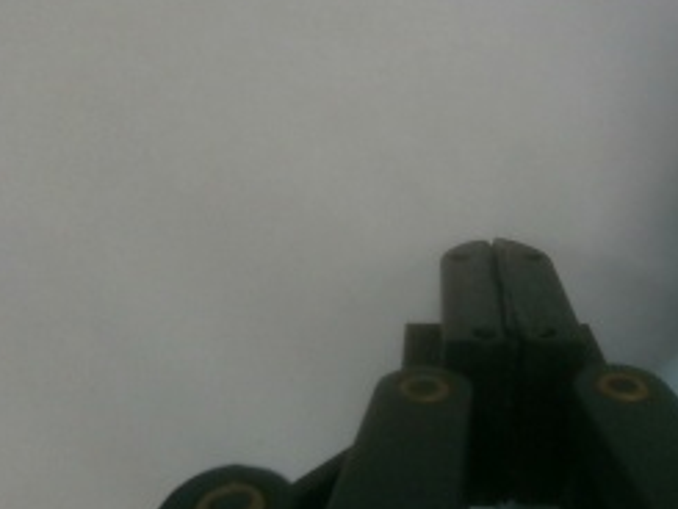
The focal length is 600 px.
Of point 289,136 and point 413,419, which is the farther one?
point 289,136

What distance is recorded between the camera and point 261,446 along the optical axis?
0.409ft

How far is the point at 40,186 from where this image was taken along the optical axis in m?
0.143

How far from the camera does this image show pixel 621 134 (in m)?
0.109

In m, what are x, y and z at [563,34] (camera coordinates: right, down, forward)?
(0.044, -0.044, 0.113)

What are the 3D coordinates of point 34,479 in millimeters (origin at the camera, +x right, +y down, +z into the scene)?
(-63, 47, 138)

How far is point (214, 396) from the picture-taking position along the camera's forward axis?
0.128m

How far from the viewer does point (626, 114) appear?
4.28 inches

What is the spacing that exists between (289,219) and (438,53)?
0.046m

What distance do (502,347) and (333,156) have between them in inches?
2.52

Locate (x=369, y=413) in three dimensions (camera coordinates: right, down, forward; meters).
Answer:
(0.004, 0.018, 0.068)

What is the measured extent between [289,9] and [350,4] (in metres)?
0.013

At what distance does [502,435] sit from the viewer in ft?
0.245

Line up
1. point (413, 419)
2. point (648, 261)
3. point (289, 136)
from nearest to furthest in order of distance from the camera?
point (413, 419) < point (648, 261) < point (289, 136)

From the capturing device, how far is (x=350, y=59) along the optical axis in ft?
0.411

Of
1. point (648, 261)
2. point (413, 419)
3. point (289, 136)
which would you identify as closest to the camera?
point (413, 419)

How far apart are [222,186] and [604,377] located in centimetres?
8.8

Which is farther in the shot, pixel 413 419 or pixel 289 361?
pixel 289 361

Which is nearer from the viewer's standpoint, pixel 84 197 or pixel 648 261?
pixel 648 261

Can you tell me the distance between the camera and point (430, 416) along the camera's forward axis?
0.066m

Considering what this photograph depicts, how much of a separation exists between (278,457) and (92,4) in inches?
4.21

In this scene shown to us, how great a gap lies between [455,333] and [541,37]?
0.071m

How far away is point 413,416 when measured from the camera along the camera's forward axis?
0.066 metres
